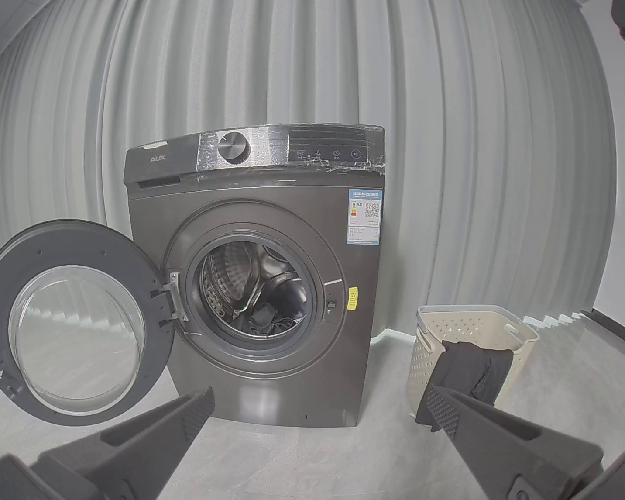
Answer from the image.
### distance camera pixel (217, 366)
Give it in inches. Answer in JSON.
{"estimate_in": 21.5}

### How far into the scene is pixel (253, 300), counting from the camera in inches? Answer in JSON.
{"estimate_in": 32.1}

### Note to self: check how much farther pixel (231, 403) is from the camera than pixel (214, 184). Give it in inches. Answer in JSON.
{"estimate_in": 5.3}

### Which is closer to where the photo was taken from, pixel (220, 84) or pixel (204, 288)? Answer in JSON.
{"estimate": "pixel (204, 288)"}

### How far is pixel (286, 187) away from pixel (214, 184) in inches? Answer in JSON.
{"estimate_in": 5.9}

